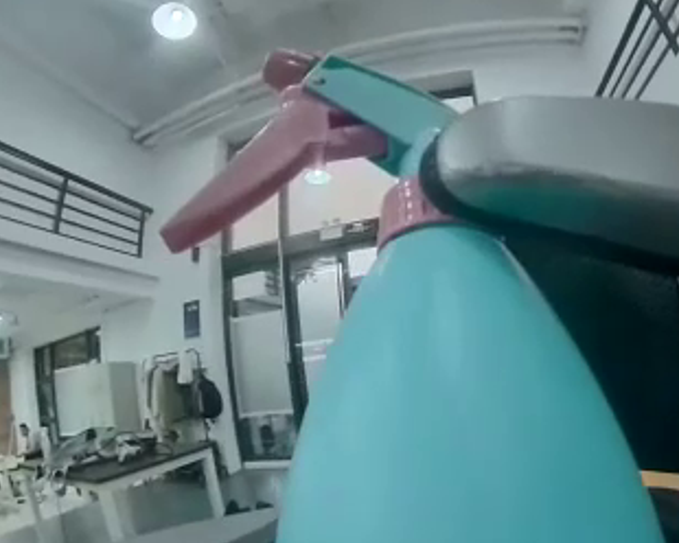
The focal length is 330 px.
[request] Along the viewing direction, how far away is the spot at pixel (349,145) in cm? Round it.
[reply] 15 centimeters
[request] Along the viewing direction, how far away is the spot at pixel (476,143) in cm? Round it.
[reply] 6 centimeters
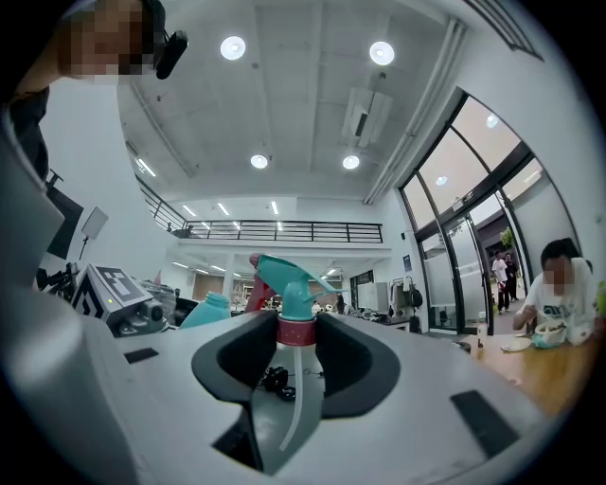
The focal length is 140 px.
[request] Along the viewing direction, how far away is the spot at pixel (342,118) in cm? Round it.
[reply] 308 centimeters
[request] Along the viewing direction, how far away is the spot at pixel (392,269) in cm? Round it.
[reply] 396 centimeters
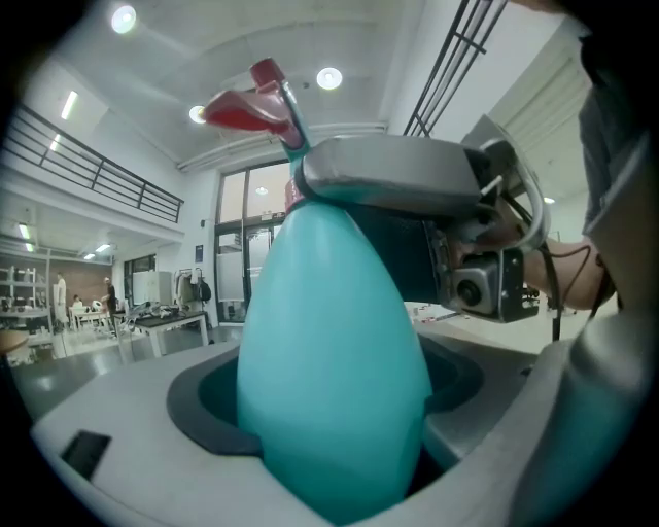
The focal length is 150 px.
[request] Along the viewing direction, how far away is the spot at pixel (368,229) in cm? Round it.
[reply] 10 centimeters
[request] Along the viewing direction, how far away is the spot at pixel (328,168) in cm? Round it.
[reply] 6 centimeters
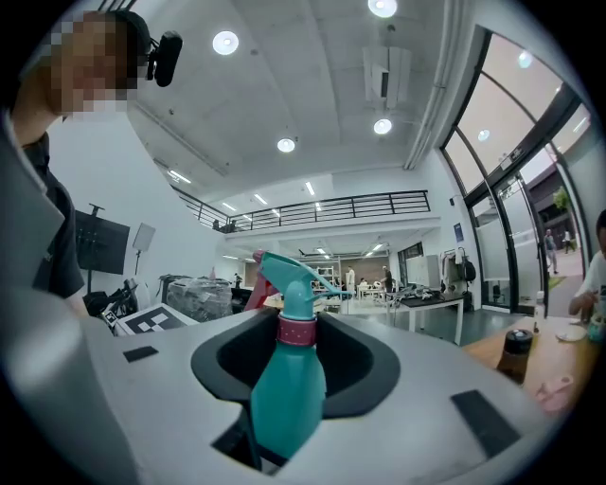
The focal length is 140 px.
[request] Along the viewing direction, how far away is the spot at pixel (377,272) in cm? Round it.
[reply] 613 centimeters
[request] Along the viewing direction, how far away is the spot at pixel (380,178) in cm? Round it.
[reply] 423 centimeters
